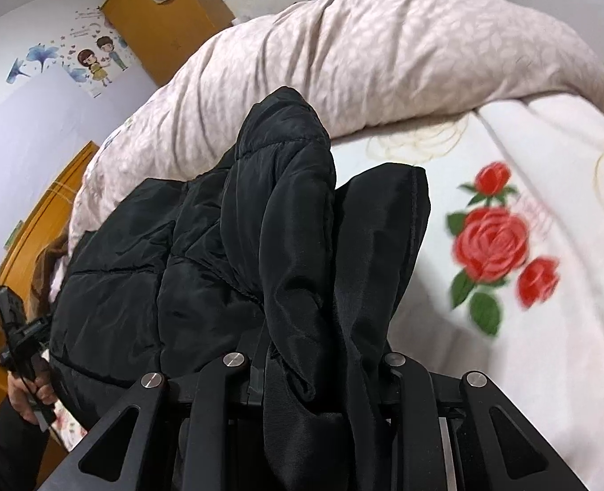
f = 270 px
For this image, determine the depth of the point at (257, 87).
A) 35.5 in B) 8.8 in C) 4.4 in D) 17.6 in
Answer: D) 17.6 in
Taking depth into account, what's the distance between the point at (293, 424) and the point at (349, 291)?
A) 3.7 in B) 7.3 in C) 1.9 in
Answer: C) 1.9 in
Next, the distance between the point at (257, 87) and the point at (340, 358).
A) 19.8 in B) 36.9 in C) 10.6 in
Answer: A) 19.8 in
